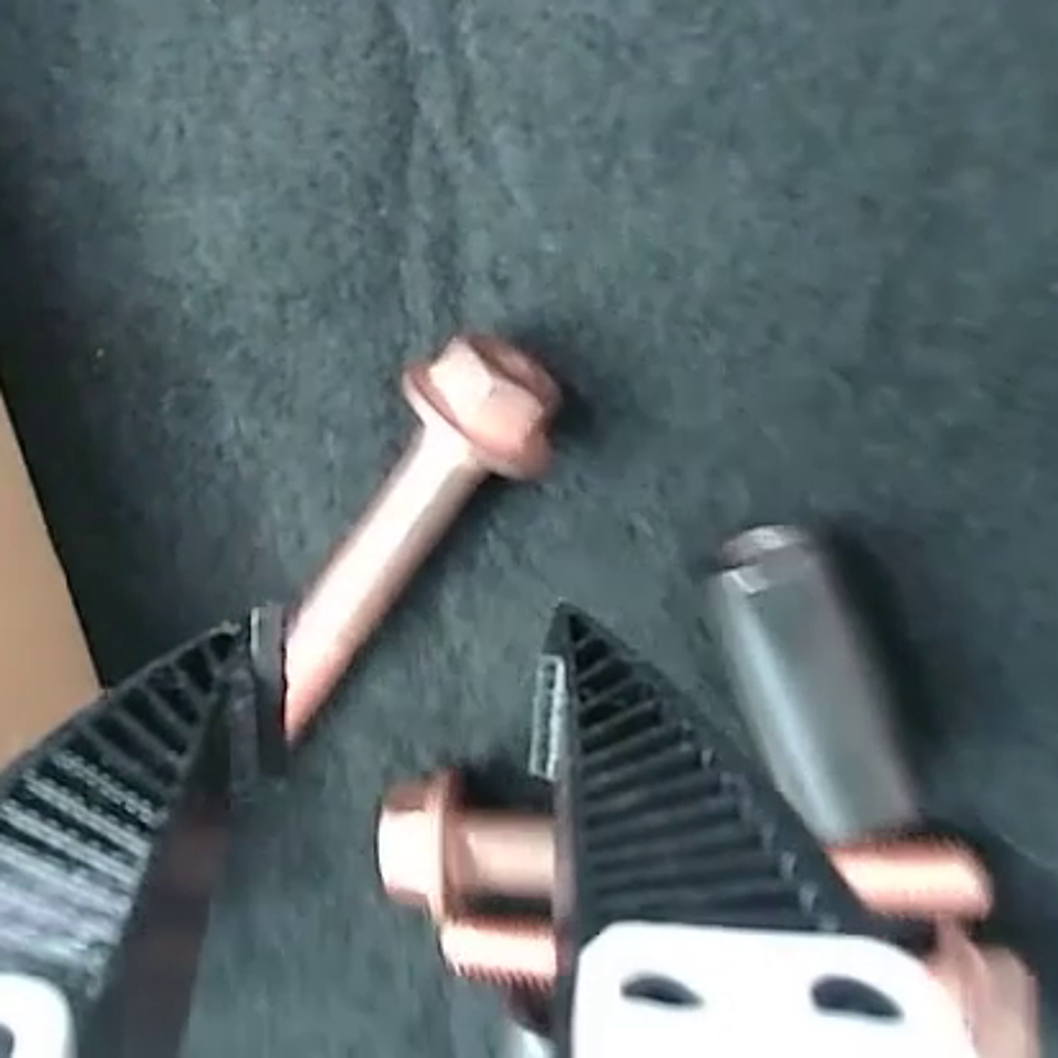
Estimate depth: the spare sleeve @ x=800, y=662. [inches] Estimated at 6 inches.
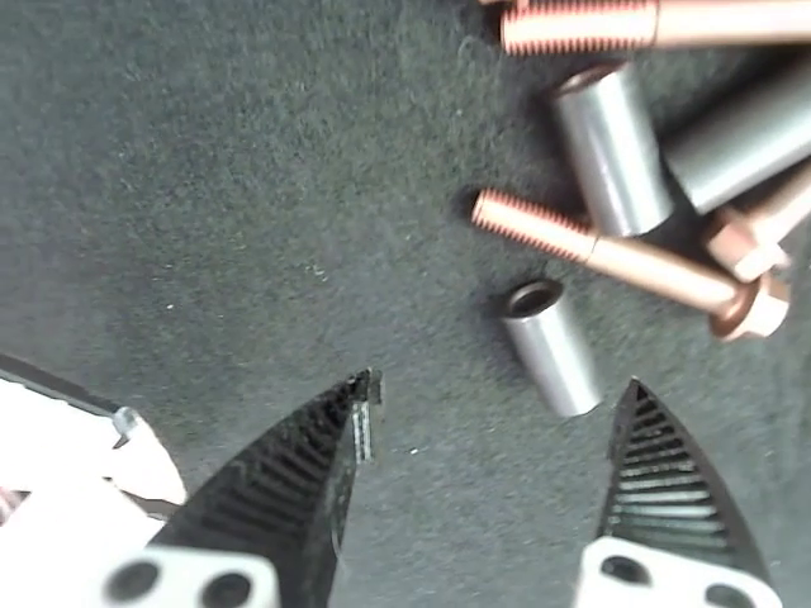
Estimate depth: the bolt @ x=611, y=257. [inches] Estimated at 6 inches.
